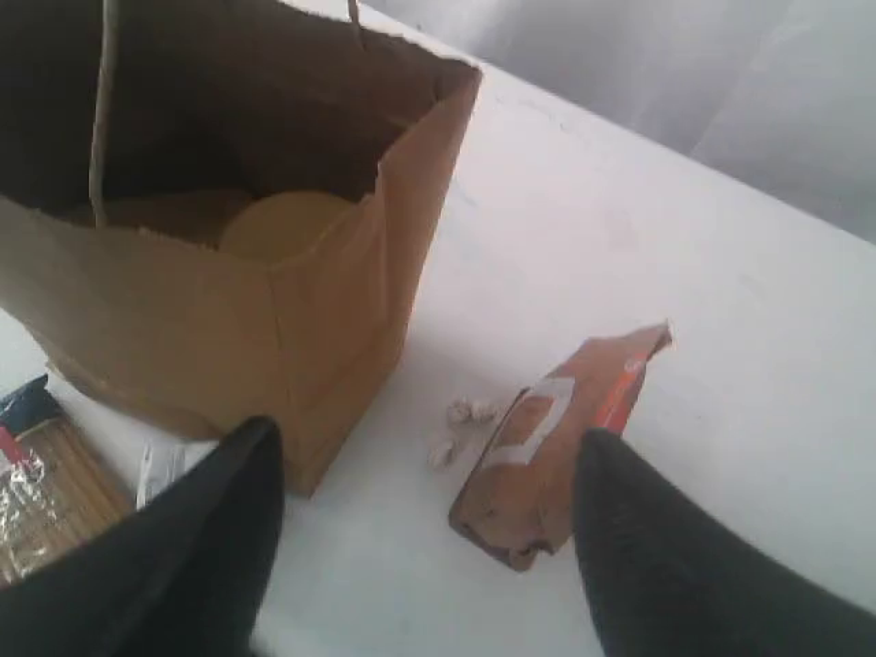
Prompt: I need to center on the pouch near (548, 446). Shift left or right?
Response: right

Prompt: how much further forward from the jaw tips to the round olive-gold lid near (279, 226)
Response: about 10.3 inches

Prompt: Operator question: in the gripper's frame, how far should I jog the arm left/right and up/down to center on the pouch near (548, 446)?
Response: right 2.5 inches, then down 5.1 inches

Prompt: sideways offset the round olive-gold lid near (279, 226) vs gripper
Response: left 3.3 inches

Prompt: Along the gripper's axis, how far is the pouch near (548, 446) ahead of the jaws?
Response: about 8.3 inches

